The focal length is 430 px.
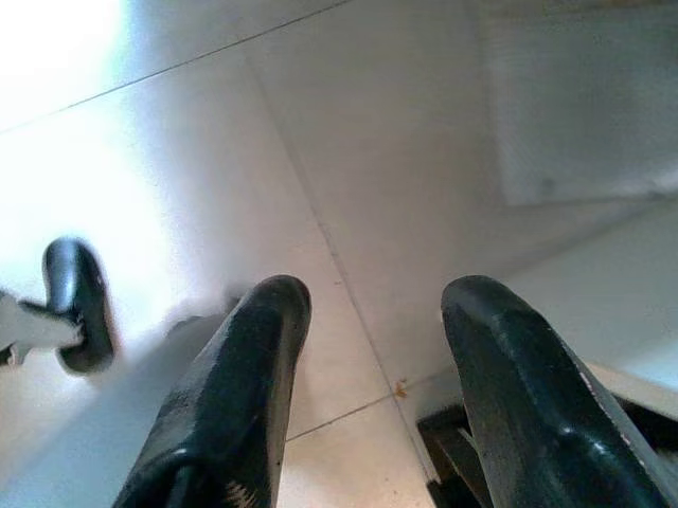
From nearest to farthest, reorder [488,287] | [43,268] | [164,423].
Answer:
[164,423]
[488,287]
[43,268]

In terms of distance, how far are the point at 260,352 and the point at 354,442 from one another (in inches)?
26.17

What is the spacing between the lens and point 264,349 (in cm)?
6.8

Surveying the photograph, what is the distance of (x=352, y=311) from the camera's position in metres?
0.659

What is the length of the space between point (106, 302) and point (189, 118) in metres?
0.301

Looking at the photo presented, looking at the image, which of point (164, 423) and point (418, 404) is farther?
point (418, 404)

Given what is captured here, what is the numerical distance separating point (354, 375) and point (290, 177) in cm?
32.2

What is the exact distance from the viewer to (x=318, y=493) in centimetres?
66.3

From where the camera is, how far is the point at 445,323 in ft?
0.346

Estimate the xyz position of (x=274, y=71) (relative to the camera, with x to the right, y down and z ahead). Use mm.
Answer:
(-99, -274, 647)

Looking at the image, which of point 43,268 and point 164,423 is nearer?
point 164,423

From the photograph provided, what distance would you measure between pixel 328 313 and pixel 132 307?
0.292 metres

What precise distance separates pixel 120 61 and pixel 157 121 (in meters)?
0.106

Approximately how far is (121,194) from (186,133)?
13.3 centimetres

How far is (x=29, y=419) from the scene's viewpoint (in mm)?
610

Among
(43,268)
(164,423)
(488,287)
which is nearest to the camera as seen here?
(164,423)

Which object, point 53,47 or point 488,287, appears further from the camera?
point 53,47

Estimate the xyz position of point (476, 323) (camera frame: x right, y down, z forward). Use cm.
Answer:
(2.6, 1.4, 8.1)

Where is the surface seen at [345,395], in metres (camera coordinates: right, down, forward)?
(0.010, 0.227, 0.662)

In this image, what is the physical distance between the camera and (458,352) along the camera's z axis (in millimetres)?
97

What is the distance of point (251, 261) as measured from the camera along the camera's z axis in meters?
0.641

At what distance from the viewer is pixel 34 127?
2.046 ft

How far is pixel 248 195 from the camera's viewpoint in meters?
0.641
